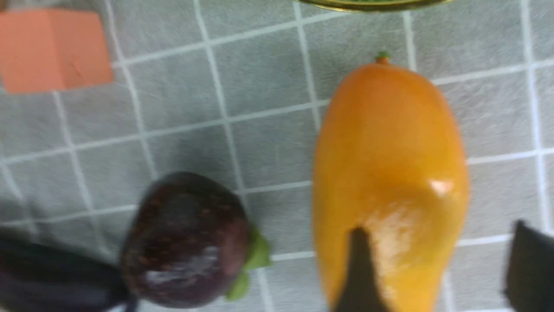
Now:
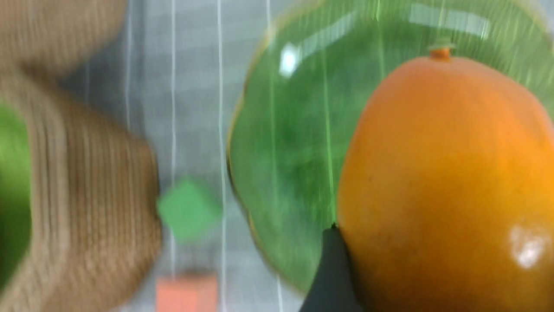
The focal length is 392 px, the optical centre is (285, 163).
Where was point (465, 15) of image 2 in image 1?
out of view
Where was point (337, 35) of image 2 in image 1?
out of view
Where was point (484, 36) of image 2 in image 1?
out of view
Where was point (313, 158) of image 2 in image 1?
out of view
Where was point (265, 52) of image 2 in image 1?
out of view
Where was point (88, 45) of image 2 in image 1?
out of view
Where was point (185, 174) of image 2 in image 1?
out of view
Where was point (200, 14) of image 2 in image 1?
out of view
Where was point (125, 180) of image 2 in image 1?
out of view
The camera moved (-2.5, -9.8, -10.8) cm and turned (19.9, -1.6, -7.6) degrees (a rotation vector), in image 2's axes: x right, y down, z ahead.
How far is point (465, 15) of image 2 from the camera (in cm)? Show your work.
In image 1: out of view, so can't triangulate
Depth ≈ 29.1 cm
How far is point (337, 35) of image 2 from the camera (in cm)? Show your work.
In image 1: out of view, so can't triangulate
Depth ≈ 31.6 cm
